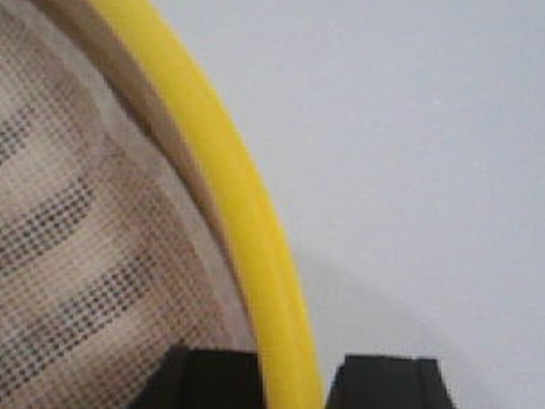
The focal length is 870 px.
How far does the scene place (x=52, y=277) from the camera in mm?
157

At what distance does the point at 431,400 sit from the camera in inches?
4.06

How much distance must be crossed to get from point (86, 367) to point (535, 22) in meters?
0.17

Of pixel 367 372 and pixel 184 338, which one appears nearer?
pixel 367 372

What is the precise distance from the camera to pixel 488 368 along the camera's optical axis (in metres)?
0.22

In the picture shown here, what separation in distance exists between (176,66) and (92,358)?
0.208ft

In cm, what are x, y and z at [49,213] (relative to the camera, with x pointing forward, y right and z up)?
(16.0, -4.0, -0.2)

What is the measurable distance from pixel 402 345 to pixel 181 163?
105 millimetres

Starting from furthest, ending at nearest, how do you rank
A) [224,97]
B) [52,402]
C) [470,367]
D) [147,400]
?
1. [224,97]
2. [470,367]
3. [52,402]
4. [147,400]

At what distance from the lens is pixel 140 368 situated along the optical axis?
153mm

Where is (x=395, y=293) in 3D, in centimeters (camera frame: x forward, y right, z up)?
(22.9, 3.2, -2.4)

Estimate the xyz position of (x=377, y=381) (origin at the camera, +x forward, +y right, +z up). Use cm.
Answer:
(10.7, 1.3, -2.2)

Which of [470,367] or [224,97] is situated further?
[224,97]

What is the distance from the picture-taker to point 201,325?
15.4cm

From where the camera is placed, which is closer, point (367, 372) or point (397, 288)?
point (367, 372)

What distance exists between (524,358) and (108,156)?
124 mm

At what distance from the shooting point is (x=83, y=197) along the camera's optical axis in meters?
0.16

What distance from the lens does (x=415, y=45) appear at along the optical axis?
0.25 m

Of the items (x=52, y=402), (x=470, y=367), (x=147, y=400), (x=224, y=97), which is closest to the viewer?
(x=147, y=400)

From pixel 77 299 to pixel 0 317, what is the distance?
14 millimetres

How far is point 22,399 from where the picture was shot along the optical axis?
0.500 ft

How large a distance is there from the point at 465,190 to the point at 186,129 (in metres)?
0.14

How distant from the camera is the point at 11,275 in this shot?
0.517 ft
